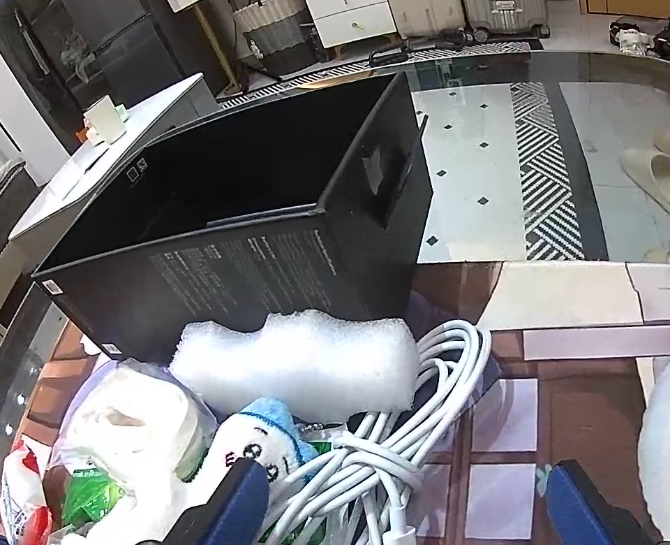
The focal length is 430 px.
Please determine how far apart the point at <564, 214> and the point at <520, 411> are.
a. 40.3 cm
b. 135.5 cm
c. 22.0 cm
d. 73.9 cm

d

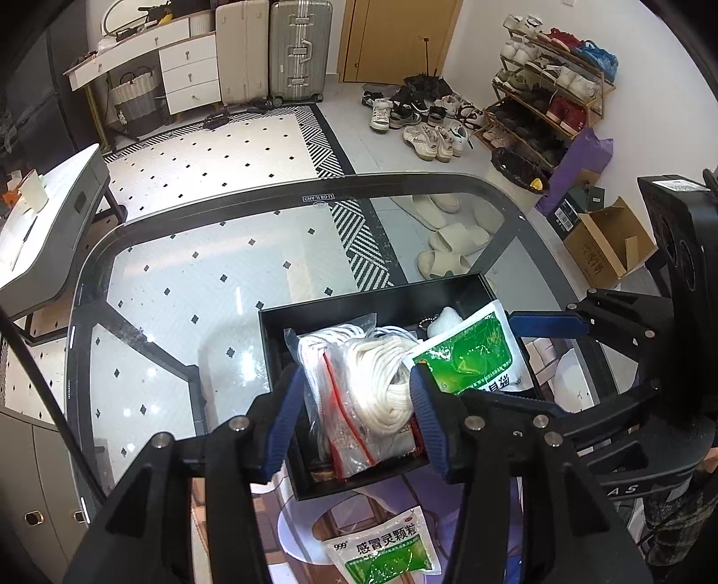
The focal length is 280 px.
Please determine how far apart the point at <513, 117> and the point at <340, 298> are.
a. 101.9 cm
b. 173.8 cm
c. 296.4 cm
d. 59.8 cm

b

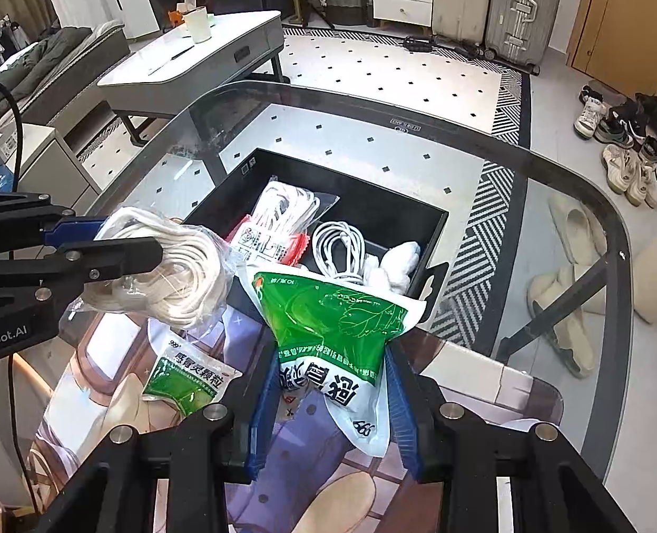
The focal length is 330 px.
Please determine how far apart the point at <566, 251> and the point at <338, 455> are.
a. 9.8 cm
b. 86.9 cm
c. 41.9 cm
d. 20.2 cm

b

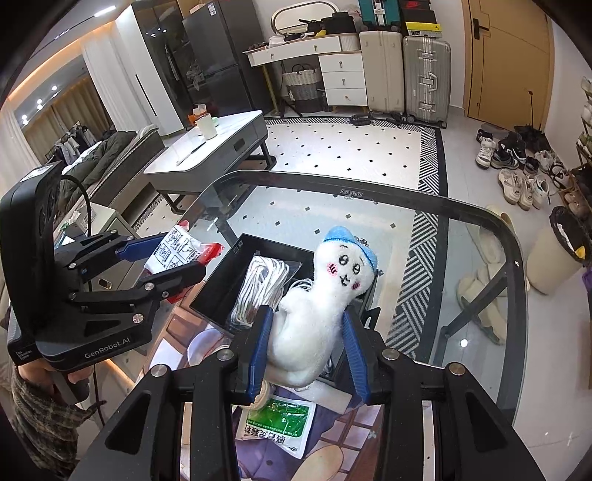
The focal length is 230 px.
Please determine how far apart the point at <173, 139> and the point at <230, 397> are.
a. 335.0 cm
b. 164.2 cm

a

